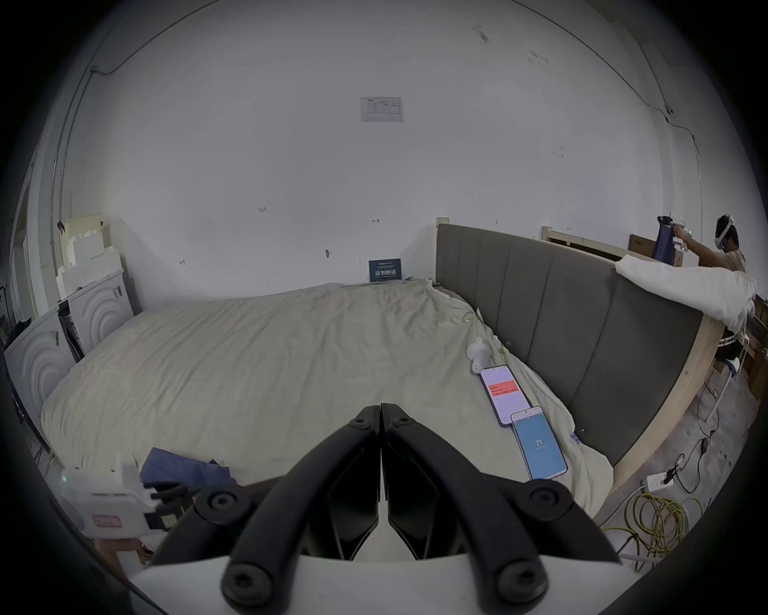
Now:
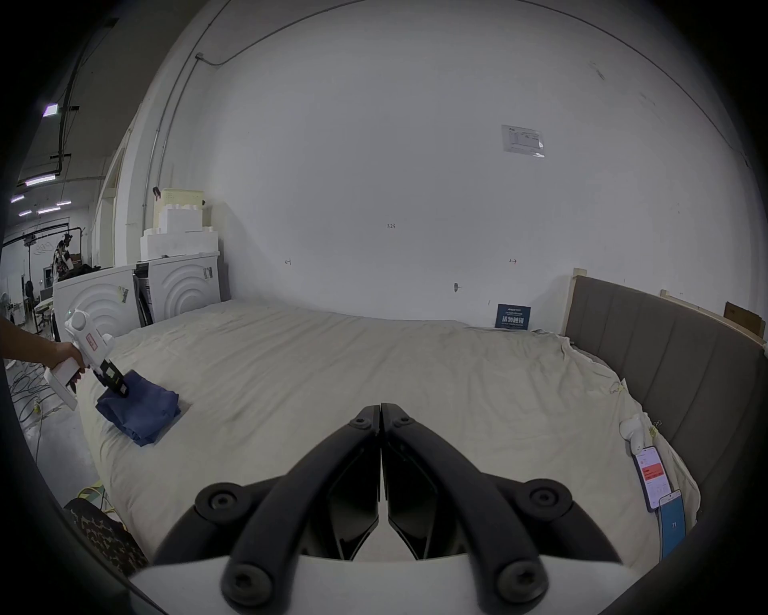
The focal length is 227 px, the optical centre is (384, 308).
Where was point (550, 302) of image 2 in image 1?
[419, 251]
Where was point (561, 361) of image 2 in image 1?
[419, 301]
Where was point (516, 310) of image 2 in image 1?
[387, 264]
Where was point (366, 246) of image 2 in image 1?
[244, 232]
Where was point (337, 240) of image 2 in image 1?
[219, 232]
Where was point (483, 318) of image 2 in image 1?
[357, 276]
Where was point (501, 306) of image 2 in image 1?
[371, 263]
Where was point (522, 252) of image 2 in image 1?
[383, 212]
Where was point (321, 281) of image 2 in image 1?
[213, 273]
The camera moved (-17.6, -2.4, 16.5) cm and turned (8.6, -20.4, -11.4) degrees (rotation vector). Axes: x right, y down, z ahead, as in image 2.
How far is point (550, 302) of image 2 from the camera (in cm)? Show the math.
Match in image 1: (419, 251)
Lens distortion: too large to triangulate
Depth ≈ 94.5 cm
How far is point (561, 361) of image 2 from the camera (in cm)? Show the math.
Match in image 1: (419, 301)
Lens distortion: too large to triangulate
Depth ≈ 60.7 cm
